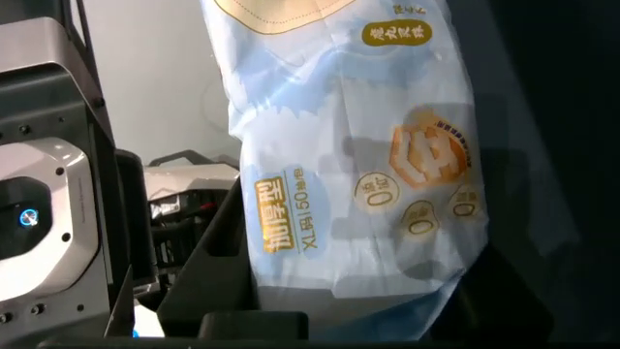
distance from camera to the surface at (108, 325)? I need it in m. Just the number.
0.266

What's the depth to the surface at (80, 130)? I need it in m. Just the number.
0.284

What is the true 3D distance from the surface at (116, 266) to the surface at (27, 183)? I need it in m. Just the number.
0.098

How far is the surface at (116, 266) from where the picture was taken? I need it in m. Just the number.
0.288

